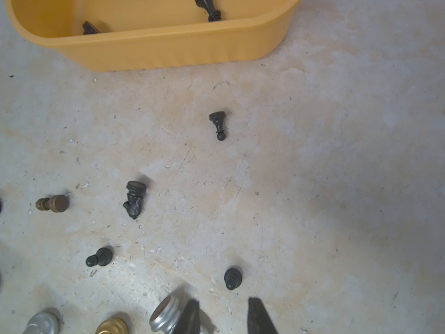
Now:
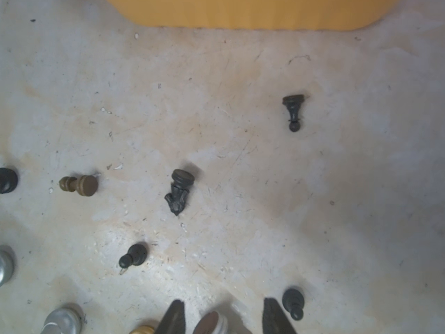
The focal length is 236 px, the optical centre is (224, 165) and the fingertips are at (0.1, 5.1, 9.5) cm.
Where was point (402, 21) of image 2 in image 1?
[294, 48]
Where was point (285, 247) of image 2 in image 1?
[223, 234]
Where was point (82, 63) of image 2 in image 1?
[52, 105]
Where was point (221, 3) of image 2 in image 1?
[154, 52]
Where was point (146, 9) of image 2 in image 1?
[97, 61]
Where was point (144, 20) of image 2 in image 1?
[99, 69]
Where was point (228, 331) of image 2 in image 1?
[178, 308]
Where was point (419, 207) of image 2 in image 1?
[323, 188]
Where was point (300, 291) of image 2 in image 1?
[238, 269]
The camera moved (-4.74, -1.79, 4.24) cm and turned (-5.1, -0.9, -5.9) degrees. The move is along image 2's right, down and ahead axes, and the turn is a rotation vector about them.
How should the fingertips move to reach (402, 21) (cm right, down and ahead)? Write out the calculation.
Match in image 1: (294, 48)
Lens distortion: small
Corrected for the turn = (294, 48) rotated by (5.1, 0.9, 5.9) degrees = (315, 29)
Parallax in x = 315 − 402 = -87 px
Pixels from centre = 315 − 224 = 91 px
Depth = (focal length × move right − pixels from centre × move ahead) / parallax = (236 × (-4.74) − 91 × 4.24) / (-87) = (-1118.64 − 385.84) / (-87) = -1504.48 / (-87) = 17.3 cm
Right of the camera ≈ 13.0 cm
Down from the camera ≈ -9.8 cm
From the fingertips = (right, down, depth) − fingertips = (13.0, -9.8, 17.3) − (0.1, 5.1, 9.5) = (12.9, -14.9, 7.8) cm
Between the fingers? no
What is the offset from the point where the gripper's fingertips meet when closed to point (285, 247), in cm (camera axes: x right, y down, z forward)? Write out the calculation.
Match in image 1: (223, 234)
Lens distortion: small
Corrected for the turn = (223, 234) rotated by (5.1, 0.9, 5.9) degrees = (221, 211)
Parallax in x = 221 − 285 = -64 px
Pixels from centre = 221 − 224 = -3 px
Depth = (focal length × move right − pixels from centre × move ahead) / parallax = (236 × (-4.74) − (-3) × 4.24) / (-64) = (-1118.64 − (-12.72)) / (-64) = -1105.92 / (-64) = 17.3 cm
Right of the camera ≈ 4.4 cm
Down from the camera ≈ 5.6 cm
From the fingertips = (right, down, depth) − fingertips = (4.4, 5.6, 17.3) − (0.1, 5.1, 9.5) = (4.3, 0.5, 7.8) cm
Between the fingers? no
